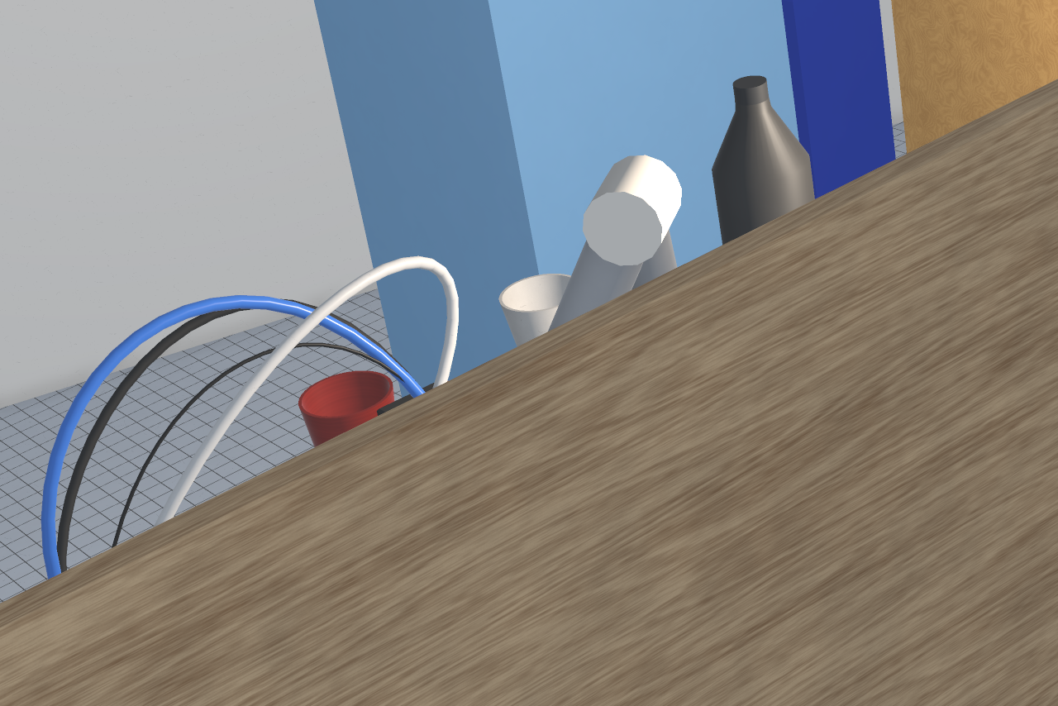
Give an estimate of the distance between the spot at pixel (405, 45) and the spot at pixel (367, 384). (Unit: m)
Straight line: 1.39 metres.
Give an estimate of the distance between the spot at pixel (896, 537) and the spot at pixel (496, 111). (Unit: m)
Straight line: 1.92 metres.
Give an estimate of the distance between the spot at pixel (967, 173) and the spot at pixel (513, 284). (Unit: m)
Straight line: 0.97 metres.
The spot at pixel (967, 173) or the spot at pixel (513, 284): which one is farther away from the camera?
That's the spot at pixel (513, 284).
Is the spot at pixel (896, 537) located more distant from the camera compared to the spot at pixel (192, 329)? Return a boolean.
False
